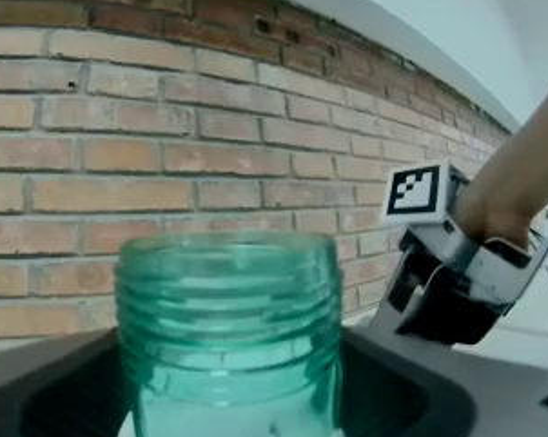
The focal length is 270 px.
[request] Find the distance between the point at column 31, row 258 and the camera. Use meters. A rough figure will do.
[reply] 0.28 m
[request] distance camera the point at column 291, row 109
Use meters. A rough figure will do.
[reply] 0.52 m
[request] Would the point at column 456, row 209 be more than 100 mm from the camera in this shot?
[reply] yep
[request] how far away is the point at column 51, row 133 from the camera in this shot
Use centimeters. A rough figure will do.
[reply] 29 cm
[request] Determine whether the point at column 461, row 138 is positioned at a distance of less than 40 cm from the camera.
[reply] nope
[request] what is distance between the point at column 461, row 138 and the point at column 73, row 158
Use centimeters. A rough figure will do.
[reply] 128 cm
